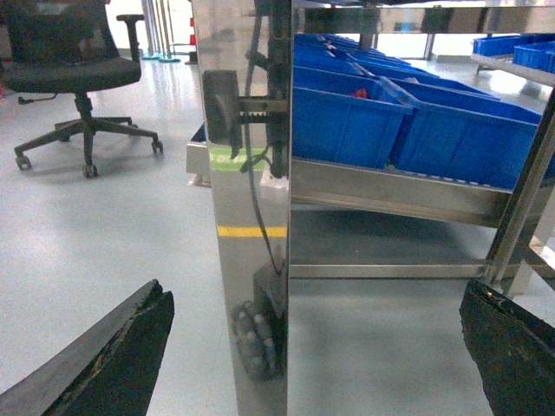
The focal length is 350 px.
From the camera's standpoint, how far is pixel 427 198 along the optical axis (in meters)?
0.850

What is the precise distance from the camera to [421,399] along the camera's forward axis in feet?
2.211

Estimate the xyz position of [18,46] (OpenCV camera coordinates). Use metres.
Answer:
(-1.163, -0.740, 1.507)

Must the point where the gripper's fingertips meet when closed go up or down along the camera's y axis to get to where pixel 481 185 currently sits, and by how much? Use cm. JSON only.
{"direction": "up", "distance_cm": 10.1}

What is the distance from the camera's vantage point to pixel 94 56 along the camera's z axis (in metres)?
1.668

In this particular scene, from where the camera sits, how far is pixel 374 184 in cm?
82.8

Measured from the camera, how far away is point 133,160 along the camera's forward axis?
1.658m

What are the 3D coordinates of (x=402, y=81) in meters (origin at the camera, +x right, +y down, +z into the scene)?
(0.361, -0.413, 1.068)

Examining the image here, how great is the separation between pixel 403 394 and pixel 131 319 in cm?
73.6

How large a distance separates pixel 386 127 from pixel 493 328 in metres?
0.780

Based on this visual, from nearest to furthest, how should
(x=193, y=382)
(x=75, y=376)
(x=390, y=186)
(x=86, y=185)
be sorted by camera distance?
(x=75, y=376)
(x=193, y=382)
(x=390, y=186)
(x=86, y=185)

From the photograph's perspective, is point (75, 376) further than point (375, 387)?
No

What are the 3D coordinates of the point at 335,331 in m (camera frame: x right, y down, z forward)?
(0.115, 0.269, 0.805)

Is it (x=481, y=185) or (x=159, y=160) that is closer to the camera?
(x=481, y=185)

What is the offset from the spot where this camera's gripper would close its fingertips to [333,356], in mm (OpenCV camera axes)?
(94, 283, 649)

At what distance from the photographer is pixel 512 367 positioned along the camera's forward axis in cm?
7.9

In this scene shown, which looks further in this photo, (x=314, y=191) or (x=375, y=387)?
(x=314, y=191)

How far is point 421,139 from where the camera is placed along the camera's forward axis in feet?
2.720

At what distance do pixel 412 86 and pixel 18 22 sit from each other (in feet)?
5.384

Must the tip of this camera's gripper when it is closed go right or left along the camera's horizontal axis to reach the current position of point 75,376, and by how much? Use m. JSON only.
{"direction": "left", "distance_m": 0.048}

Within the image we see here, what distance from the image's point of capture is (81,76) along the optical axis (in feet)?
4.400

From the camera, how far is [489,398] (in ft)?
0.280

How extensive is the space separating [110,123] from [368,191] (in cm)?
140.2

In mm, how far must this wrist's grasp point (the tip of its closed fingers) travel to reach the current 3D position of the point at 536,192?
838

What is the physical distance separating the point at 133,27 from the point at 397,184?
54.60 inches

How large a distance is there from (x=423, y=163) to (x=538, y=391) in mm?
860

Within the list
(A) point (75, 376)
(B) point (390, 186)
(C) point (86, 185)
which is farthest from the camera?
(C) point (86, 185)
